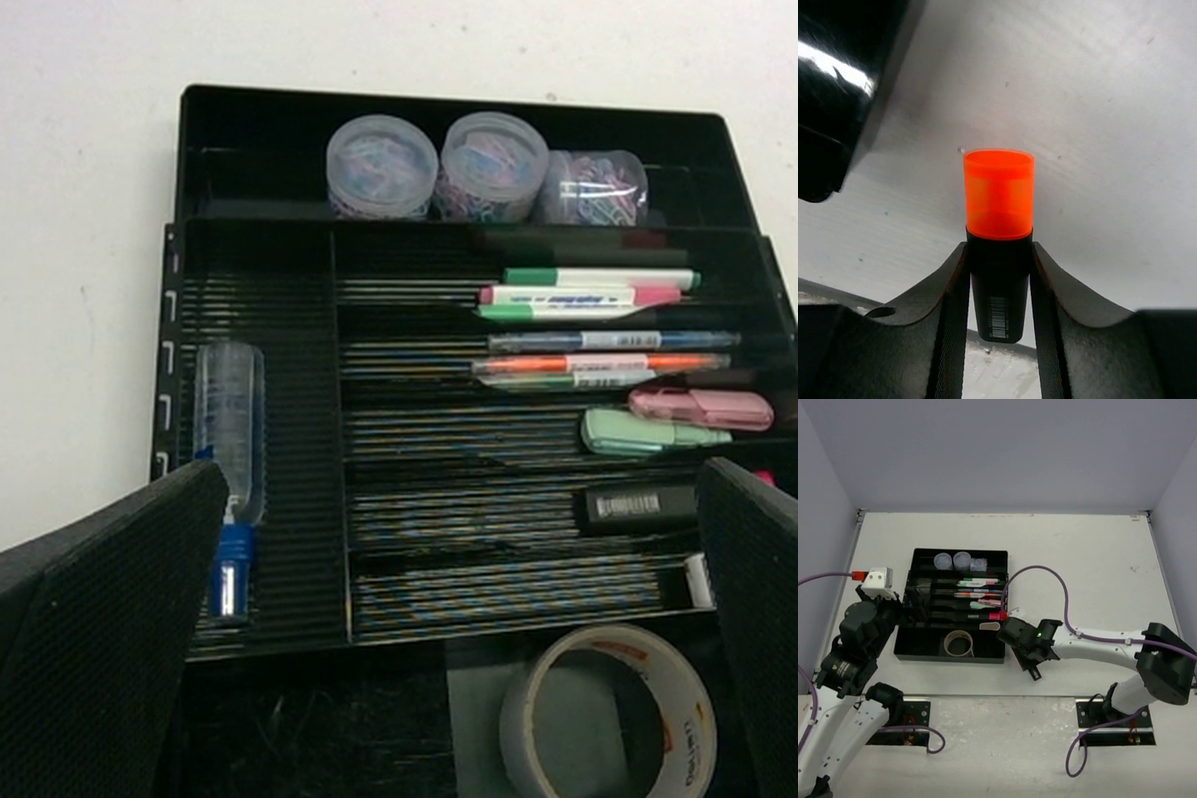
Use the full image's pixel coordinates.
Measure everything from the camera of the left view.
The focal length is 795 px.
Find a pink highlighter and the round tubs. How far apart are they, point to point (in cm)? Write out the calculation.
Pink highlighter: pixel (701, 408), depth ≈ 42.9 cm
Round tubs: pixel (383, 167), depth ≈ 42.7 cm
Difference across the image ≈ 21.6 cm
Depth difference = 42.9 - 42.7 = 0.2 cm
Total distance = √(difference across the image² + depth difference²) = √(21.6² + 0.2²) = 21.6 cm
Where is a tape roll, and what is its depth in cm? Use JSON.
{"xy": [528, 740], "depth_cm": 32.0}
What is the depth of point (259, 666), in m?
0.330
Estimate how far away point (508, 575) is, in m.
0.388
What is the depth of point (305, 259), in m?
0.427
